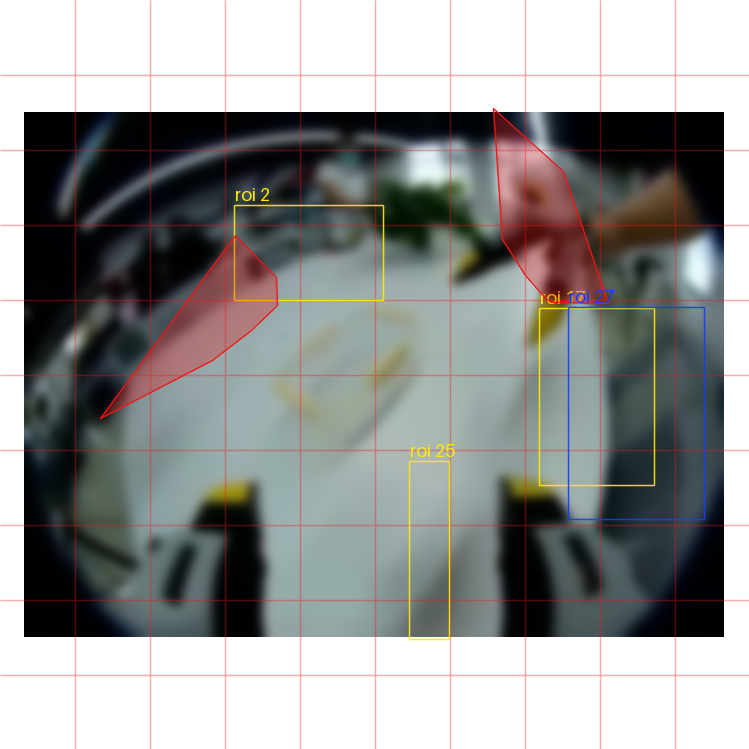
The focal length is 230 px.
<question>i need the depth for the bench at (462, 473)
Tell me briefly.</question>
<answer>20.8 cm or so.</answer>
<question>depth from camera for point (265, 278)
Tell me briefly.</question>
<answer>Maybe 87.0 cm.</answer>
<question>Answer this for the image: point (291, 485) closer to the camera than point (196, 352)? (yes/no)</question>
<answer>yes</answer>
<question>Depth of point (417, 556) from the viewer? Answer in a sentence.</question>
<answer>It's about 15.6 cm away.</answer>
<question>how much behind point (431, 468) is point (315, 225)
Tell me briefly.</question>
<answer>Around 244.7 cm deeper.</answer>
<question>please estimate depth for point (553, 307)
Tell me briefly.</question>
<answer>15.3 cm.</answer>
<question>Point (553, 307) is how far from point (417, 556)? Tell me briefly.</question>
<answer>Straight line: 24.7 cm.</answer>
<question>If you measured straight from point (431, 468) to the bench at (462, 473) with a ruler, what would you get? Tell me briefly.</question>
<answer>Approximately 3.2 cm.</answer>
